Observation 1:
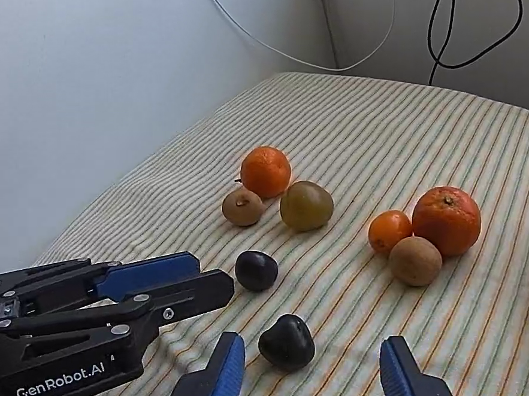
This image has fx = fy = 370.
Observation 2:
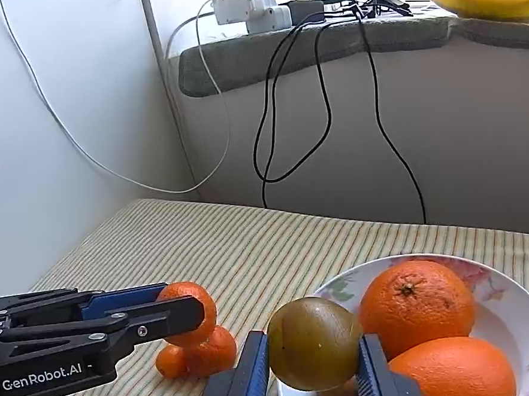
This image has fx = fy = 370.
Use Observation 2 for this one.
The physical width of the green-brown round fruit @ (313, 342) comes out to 3 centimeters.
